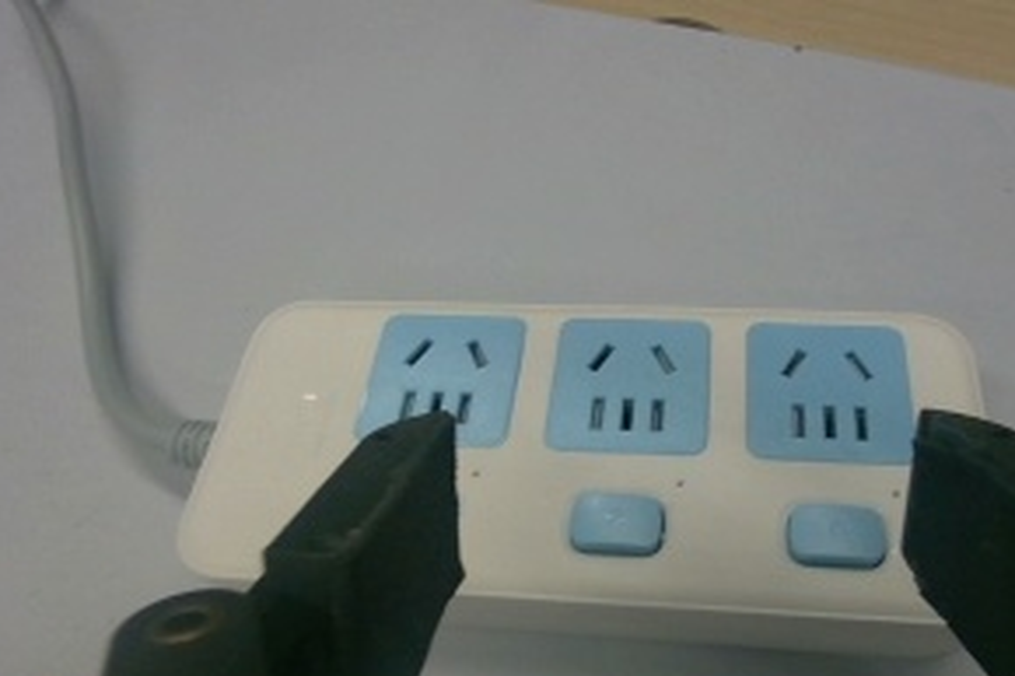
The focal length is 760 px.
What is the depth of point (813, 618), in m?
0.139
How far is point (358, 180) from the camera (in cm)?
25.2
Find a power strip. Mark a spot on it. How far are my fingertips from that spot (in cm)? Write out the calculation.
Where the fingertips would meet: at (674, 464), depth ~ 11.2 cm
Power strip: at (684, 439), depth ~ 15.7 cm
Ahead = object depth - fingertip depth = 15.7 - 11.2 = 4.5 cm
Right of the fingertips ~ 0.5 cm
Down from the fingertips ~ -0.2 cm
Straight-line distance = sqrt(ahead**2 + right**2 + down**2) = sqrt(4.5**2 + 0.5**2 + (-0.2)**2) = 4.5 cm
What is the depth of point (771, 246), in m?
0.223
